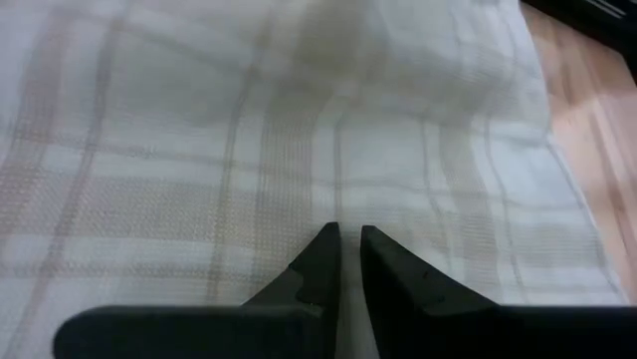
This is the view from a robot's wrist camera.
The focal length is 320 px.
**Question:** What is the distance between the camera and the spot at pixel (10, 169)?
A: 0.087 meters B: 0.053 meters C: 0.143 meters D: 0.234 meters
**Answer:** A

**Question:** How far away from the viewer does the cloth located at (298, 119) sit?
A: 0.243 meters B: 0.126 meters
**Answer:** B

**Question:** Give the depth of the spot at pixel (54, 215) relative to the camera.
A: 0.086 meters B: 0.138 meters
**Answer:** A

